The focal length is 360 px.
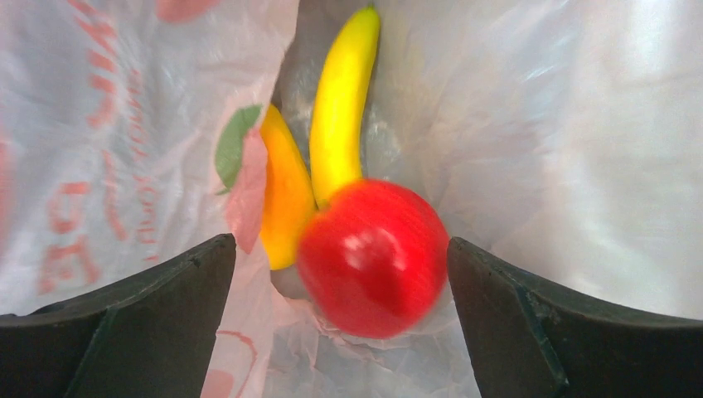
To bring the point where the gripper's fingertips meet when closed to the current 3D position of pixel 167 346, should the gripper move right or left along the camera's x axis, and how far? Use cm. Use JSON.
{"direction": "left", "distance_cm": 4.5}

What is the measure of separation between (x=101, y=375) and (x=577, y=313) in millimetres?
95

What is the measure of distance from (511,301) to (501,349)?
0.053 ft

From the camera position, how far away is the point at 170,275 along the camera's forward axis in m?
0.10

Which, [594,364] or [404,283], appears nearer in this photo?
[594,364]

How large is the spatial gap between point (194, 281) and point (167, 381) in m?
0.03

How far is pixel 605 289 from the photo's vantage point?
0.17 metres

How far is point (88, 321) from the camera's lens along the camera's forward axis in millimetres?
65

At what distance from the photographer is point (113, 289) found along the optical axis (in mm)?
89

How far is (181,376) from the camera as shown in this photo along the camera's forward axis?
102mm

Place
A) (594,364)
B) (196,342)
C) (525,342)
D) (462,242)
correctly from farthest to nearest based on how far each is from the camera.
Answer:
(462,242) → (196,342) → (525,342) → (594,364)

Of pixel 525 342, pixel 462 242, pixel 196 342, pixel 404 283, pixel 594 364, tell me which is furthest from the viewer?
pixel 404 283

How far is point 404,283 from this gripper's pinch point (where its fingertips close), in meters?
0.04

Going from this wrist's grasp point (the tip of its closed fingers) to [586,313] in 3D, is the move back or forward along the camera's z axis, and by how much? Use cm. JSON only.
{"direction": "back", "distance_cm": 8.0}

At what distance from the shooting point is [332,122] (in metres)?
0.20

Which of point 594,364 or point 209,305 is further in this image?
point 209,305

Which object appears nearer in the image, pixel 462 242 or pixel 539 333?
pixel 539 333

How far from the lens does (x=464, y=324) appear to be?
5.10 inches

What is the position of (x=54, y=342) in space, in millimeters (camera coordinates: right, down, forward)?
(-47, 23, 58)

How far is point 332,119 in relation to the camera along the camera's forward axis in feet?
0.64

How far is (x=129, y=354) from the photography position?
3.06 inches

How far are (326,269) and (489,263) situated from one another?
8.4cm

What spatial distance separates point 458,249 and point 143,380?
0.11 metres

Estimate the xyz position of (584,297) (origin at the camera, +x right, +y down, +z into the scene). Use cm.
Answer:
(5.8, 2.3, 8.6)

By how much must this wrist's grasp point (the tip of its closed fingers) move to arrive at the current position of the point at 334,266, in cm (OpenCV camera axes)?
(-0.3, 1.3, 2.1)

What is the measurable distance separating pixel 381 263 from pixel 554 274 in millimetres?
87

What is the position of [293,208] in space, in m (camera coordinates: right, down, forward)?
(-0.031, 0.004, 0.220)
